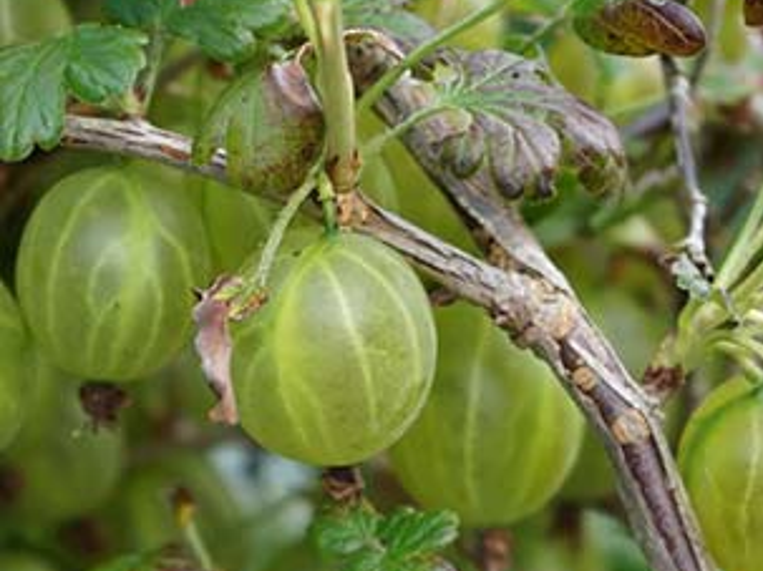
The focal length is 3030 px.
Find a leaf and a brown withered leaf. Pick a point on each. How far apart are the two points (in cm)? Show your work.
Leaf: pixel (519, 127), depth ≈ 27.2 cm
Brown withered leaf: pixel (220, 338), depth ≈ 25.3 cm
Offset in the image plane ≈ 3.2 cm
Depth offset = 27.2 − 25.3 = 1.9 cm
Total distance = √(offset in the image plane² + depth offset²) = √(3.2² + 1.9²) = 3.7 cm
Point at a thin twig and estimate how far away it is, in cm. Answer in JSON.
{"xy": [686, 162], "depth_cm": 30.9}
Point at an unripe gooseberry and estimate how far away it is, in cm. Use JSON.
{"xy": [336, 353], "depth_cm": 26.6}
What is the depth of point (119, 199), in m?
0.28
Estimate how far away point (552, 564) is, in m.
0.36
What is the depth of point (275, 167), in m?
0.26
